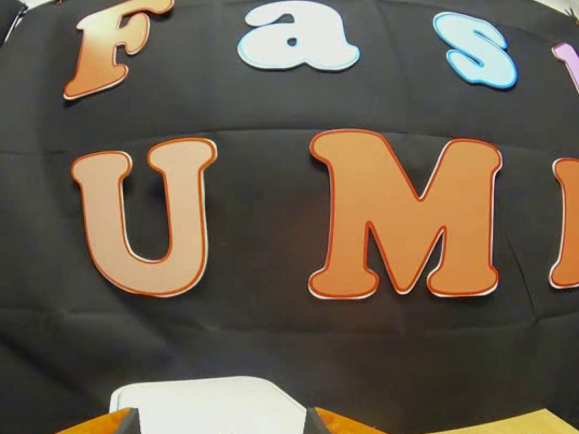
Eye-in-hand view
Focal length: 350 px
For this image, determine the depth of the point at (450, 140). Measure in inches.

23.4 in

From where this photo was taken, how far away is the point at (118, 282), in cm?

59.7 cm

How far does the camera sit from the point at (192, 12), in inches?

26.2 in

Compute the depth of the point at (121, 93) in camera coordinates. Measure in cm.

65.1 cm

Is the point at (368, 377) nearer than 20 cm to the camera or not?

No

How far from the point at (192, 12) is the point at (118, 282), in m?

0.721 m

